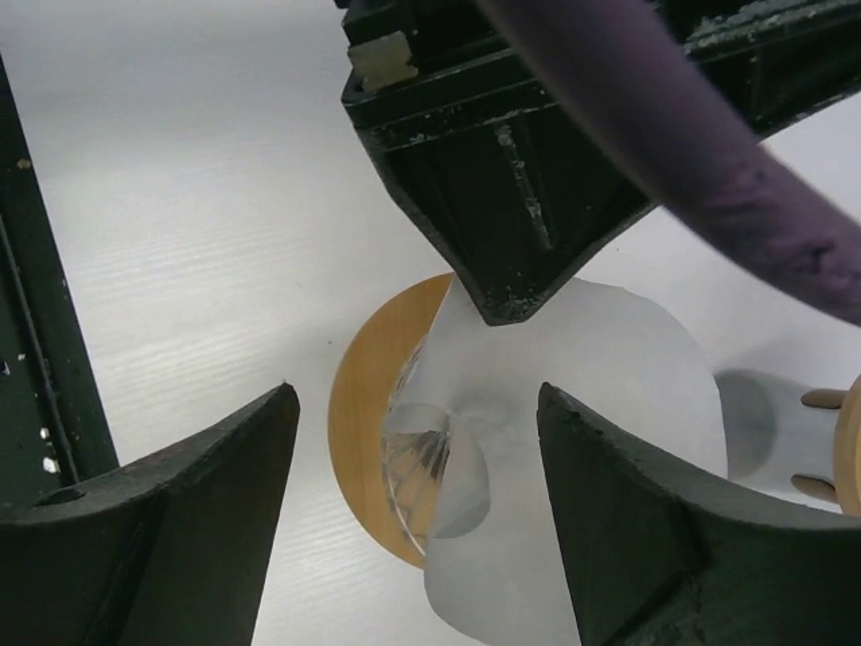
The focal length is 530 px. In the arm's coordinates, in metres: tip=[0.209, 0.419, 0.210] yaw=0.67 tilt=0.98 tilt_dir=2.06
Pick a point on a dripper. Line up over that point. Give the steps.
Dripper: pixel (361, 419)
Where the gripper would land: (384, 392)
Offset right in the picture ~ -0.008 m
Offset up in the picture ~ -0.010 m
Picture right, in the arm's axes = (cos(yaw), sin(yaw)) = (cos(0.67), sin(0.67)) = (0.784, 0.621)
Picture up, in the arm's axes = (-sin(yaw), cos(yaw)) = (-0.621, 0.784)
Move = offset right * picture right + offset up * picture up = -0.008 * (0.784, 0.621) + (-0.010) * (-0.621, 0.784) = (0.000, -0.013) m
New position = tip + move = (0.209, 0.419) + (0.000, -0.013) = (0.209, 0.406) m
Length of the move = sqrt(0.000**2 + (-0.013)**2) = 0.013 m
Lined up before the move (within 0.02 m)? 0.013 < 0.02, so yes
